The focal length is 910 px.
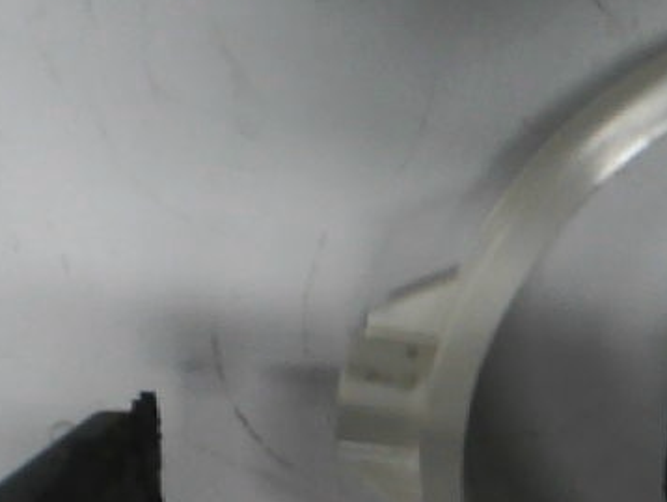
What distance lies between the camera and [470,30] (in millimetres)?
127

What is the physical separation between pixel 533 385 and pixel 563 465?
14mm

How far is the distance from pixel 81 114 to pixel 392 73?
4.6cm

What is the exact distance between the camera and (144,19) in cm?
13.4

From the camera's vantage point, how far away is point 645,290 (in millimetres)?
130

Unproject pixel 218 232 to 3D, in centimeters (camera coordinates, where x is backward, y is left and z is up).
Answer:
(-13.8, 1.7, 0.3)

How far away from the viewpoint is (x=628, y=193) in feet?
0.42

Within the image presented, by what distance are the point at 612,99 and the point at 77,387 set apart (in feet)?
0.30

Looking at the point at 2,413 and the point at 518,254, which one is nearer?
the point at 518,254

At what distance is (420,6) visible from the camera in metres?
0.13

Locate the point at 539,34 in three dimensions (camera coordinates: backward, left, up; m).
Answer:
(-0.126, -0.029, 0.030)

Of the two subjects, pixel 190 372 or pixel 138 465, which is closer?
pixel 138 465

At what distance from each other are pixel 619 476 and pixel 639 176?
0.05 m

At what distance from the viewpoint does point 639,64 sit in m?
0.12

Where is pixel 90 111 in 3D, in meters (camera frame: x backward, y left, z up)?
(-0.138, 0.035, 0.020)

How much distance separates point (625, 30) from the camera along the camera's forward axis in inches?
4.89

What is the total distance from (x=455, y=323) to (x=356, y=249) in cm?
1.9

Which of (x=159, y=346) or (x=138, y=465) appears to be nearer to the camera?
(x=138, y=465)

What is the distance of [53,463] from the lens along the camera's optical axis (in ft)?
0.34

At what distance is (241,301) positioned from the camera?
0.14 metres

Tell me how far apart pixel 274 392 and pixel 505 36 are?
0.208ft
